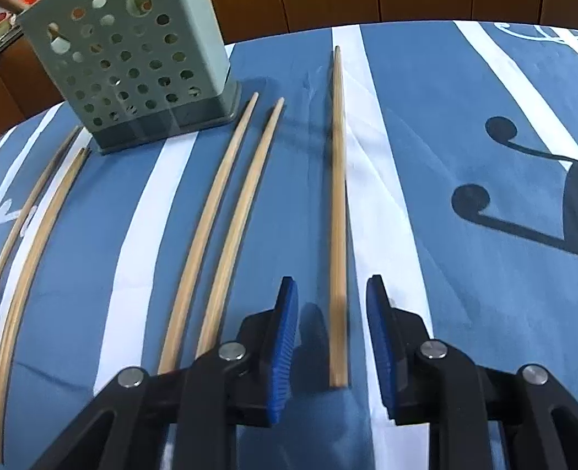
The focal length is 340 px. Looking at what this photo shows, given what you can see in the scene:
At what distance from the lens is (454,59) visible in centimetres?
22.6

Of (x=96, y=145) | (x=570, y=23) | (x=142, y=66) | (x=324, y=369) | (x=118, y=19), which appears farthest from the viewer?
(x=570, y=23)

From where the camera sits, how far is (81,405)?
13.2 centimetres

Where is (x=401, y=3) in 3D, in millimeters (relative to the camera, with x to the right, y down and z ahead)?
(420, -906, 1044)

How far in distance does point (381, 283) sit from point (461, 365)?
4.6 cm

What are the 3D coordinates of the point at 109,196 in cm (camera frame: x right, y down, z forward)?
(-12.8, -2.4, 21.6)

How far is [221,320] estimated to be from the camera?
0.145 metres

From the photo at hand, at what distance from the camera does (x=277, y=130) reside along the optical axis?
21.1cm

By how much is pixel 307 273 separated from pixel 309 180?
0.056 meters

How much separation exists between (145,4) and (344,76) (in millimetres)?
154

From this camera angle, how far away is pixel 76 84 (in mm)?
193

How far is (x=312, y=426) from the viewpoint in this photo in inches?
4.42

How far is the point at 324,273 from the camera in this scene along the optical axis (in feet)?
0.483

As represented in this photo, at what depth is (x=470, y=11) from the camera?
1.031 m

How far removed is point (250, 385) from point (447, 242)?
0.355ft

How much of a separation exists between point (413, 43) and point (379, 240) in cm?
20.9

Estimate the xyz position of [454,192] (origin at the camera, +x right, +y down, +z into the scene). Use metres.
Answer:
(0.083, -0.021, 0.154)

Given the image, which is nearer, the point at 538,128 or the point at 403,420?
the point at 403,420

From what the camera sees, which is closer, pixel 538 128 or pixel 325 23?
pixel 538 128

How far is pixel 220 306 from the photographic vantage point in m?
0.147

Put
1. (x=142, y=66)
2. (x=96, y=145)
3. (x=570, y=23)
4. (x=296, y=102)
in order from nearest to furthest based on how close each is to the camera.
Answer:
1. (x=142, y=66)
2. (x=296, y=102)
3. (x=96, y=145)
4. (x=570, y=23)

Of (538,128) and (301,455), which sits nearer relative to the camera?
(301,455)

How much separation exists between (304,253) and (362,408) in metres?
0.074
